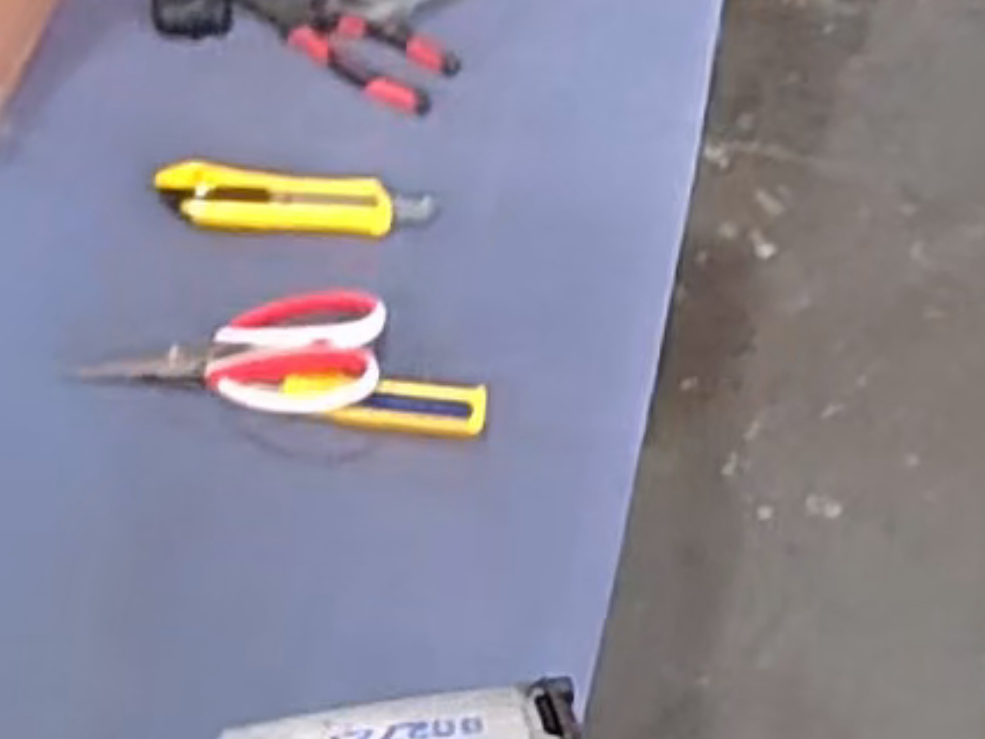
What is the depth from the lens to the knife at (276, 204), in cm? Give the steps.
Edge pixels: (151, 188), (431, 218)
Actual size across the view ≈ 16.9 cm
Apparent size = √((431 − 151)² + (218 − 188)²) = 282 px
Focal length ≈ 1460 px
Distance = focal length × actual size ÷ apparent size = 1460 × 16.9 ÷ 282 = 87.5 cm
